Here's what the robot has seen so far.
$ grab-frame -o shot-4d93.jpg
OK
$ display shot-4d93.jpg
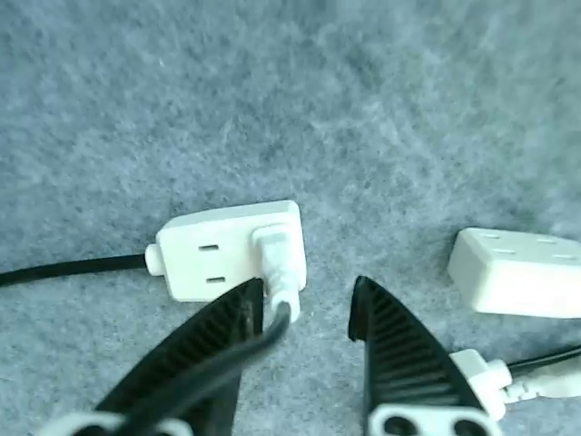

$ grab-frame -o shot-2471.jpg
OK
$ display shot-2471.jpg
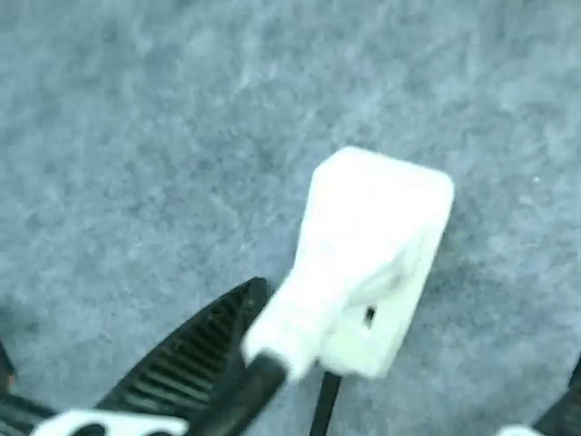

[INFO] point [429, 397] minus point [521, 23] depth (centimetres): 3
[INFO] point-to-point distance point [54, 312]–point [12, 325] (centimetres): 2
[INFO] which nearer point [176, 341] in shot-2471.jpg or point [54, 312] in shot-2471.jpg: point [176, 341] in shot-2471.jpg
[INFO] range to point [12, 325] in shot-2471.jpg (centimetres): 14
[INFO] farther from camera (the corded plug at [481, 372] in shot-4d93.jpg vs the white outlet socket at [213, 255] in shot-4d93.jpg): corded plug
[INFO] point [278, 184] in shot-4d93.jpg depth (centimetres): 15
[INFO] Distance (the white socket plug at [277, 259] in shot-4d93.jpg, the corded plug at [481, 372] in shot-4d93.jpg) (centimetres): 10
